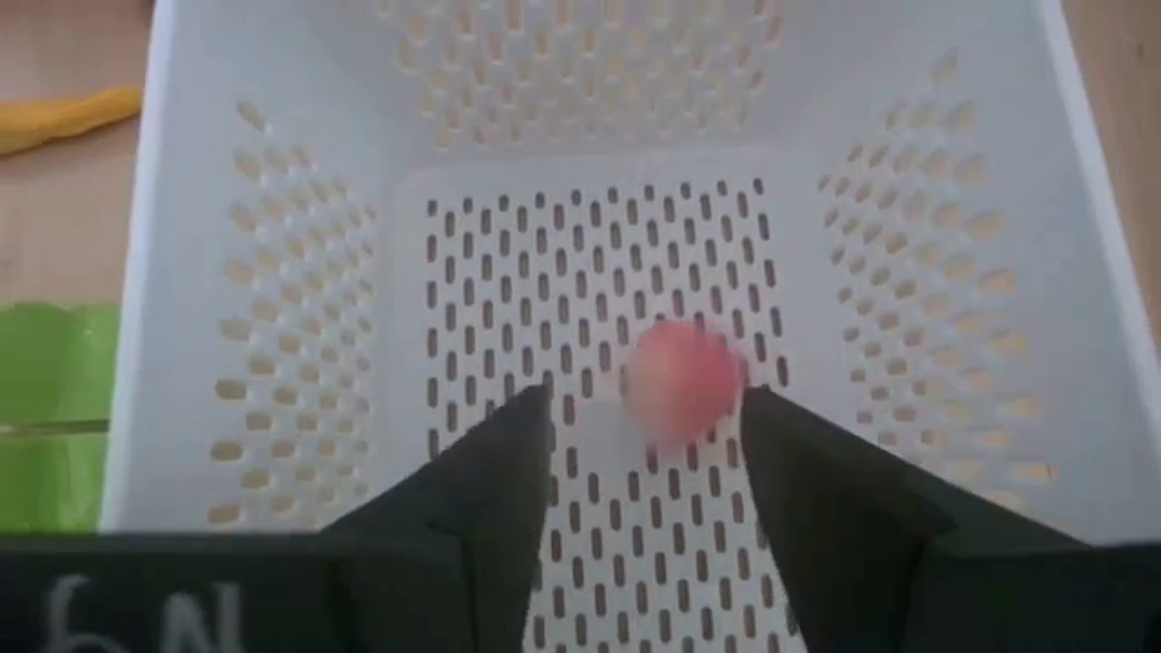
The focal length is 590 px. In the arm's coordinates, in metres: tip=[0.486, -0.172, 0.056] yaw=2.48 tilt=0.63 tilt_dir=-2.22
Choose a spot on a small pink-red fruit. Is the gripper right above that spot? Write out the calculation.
Small pink-red fruit: pixel (684, 383)
Going straight down, the gripper lands at: (616, 445)
Error right in the image ~ 0.018 m
Error up in the image ~ 0.016 m
Image right, in the arm's axes = (cos(yaw), sin(yaw)) = (cos(2.48), sin(2.48)) = (-0.789, 0.614)
Image up, in the arm's axes = (-sin(yaw), cos(yaw)) = (-0.614, -0.789)
Move = error right * image right + error up * image up = 0.018 * (-0.789, 0.614) + 0.016 * (-0.614, -0.789) = (-0.024, -0.002) m
New position = tip + move = (0.486, -0.172) + (-0.024, -0.002) = (0.462, -0.174) m
Distance to move = sqrt((-0.024)**2 + (-0.002)**2) = 0.024 m
Lined up (within 0.02 m)? 0.024 >= 0.02, so no
